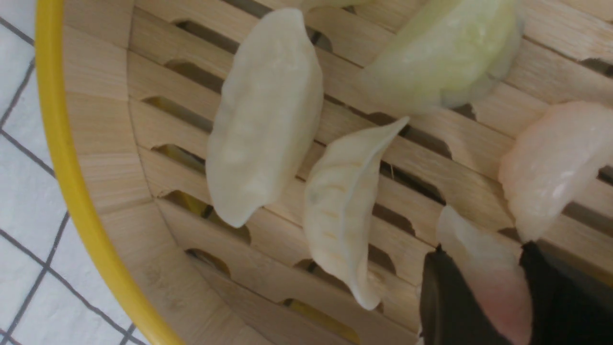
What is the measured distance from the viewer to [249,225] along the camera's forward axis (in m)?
0.15

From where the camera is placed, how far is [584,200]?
13.4 cm

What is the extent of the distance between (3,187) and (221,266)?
123 mm

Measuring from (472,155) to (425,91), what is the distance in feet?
0.08

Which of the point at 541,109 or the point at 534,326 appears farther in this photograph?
the point at 541,109

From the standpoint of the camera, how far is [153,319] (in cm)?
11.9

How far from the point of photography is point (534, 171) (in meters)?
0.13

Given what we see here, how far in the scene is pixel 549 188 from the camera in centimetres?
12.4

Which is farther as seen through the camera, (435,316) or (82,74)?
(82,74)

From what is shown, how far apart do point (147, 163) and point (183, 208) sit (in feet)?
0.07

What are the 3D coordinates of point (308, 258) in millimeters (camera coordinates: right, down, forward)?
(-3, 27, 151)

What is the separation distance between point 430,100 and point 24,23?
181 mm

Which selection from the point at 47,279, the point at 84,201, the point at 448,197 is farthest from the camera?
the point at 47,279

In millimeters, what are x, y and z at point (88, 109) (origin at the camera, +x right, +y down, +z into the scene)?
(-67, -21, 129)

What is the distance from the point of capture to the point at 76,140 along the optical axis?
124mm

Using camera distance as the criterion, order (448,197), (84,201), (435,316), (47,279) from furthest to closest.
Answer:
(47,279), (448,197), (84,201), (435,316)

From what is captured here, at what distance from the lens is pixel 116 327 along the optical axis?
7.75 inches

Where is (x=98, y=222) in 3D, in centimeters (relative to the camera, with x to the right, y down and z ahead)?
(-6.0, 1.2, 12.1)

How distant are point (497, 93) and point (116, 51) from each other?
0.12 meters

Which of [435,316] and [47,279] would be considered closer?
[435,316]

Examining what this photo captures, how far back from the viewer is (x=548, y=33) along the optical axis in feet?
0.43

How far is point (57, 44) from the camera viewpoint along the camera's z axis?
11.6 cm
